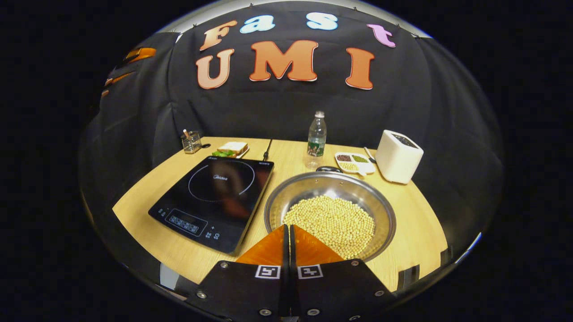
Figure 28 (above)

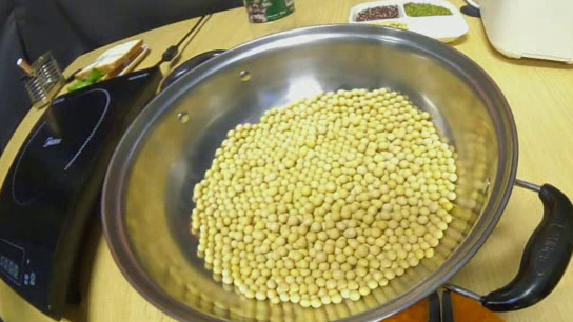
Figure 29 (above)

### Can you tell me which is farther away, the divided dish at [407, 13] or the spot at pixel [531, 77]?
The divided dish at [407, 13]

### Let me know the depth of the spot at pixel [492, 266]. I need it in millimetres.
Approximately 179 millimetres

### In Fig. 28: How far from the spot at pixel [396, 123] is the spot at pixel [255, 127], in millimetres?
Approximately 917 millimetres

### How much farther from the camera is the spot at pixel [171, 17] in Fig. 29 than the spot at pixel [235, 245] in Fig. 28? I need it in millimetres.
569 millimetres

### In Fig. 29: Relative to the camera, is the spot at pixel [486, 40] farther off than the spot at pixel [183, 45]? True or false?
False

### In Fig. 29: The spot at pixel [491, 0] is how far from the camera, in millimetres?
Approximately 348 millimetres

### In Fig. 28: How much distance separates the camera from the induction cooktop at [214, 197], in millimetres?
Approximately 292 millimetres

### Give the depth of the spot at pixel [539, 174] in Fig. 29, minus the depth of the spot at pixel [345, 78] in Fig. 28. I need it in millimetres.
-399 millimetres

